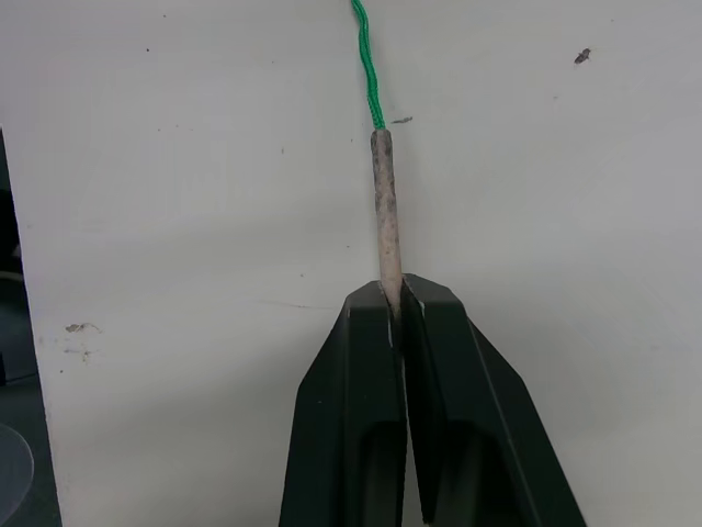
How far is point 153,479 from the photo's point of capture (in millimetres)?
89

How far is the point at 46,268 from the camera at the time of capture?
10.4cm

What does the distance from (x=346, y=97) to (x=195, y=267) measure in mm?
60

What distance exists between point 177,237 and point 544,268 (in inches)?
3.60

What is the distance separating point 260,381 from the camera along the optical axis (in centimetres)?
9.6

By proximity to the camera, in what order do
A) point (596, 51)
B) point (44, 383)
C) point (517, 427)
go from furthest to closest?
point (596, 51), point (44, 383), point (517, 427)

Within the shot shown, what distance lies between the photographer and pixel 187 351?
0.099 meters

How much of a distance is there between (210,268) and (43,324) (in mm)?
41

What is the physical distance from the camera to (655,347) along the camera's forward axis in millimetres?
102

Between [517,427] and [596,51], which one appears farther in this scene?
[596,51]

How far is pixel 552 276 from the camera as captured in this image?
0.106 metres

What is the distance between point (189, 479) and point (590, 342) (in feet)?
0.312

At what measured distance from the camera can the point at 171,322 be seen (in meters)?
0.101

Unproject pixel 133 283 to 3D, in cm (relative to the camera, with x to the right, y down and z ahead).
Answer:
(-5.3, 0.6, 10.3)

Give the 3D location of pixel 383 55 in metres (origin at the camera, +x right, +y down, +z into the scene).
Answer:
(0.009, -0.058, 0.120)

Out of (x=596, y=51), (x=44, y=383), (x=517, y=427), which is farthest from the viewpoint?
(x=596, y=51)

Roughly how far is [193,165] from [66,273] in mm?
41

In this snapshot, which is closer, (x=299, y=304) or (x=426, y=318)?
(x=426, y=318)

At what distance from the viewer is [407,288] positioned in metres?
0.090

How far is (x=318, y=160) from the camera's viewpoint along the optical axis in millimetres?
112

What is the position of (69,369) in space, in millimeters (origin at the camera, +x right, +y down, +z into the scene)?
(-64, 25, 97)

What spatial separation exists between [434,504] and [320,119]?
0.093 metres
